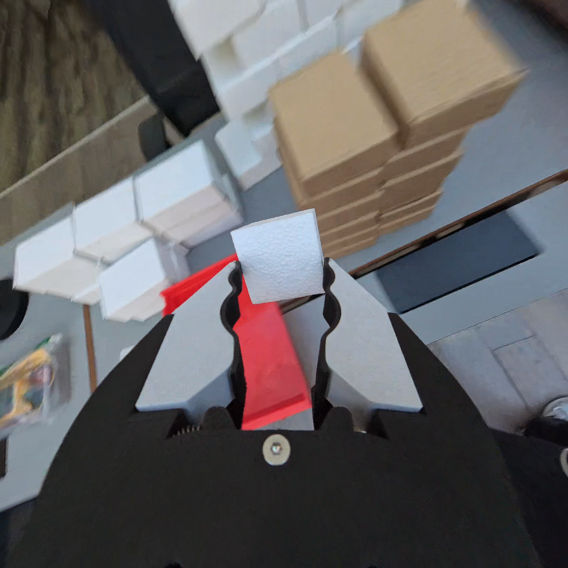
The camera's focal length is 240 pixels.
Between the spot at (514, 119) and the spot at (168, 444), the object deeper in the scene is the spot at (514, 119).
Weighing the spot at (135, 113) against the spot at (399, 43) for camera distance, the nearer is the spot at (399, 43).
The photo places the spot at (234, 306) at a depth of 11 centimeters.
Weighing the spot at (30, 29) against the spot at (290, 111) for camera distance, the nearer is the spot at (290, 111).
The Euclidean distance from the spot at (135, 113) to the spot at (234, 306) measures 276 centimeters.
